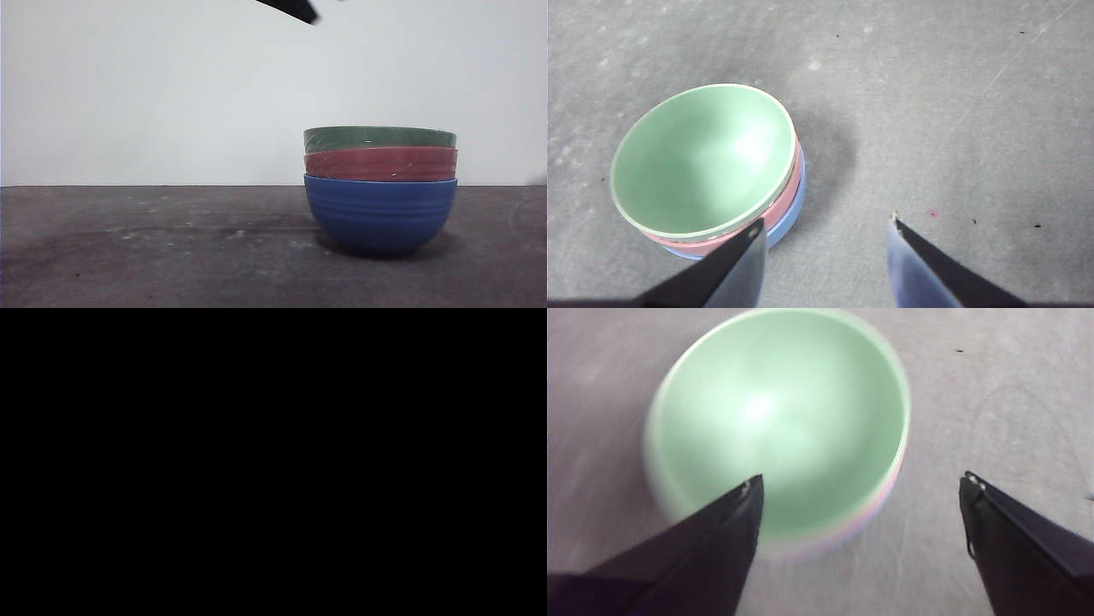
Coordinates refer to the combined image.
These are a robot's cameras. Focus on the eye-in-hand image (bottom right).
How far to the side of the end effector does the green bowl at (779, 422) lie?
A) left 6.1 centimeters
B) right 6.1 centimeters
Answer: A)
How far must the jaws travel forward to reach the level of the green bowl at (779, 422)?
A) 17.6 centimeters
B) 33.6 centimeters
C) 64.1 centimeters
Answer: A)
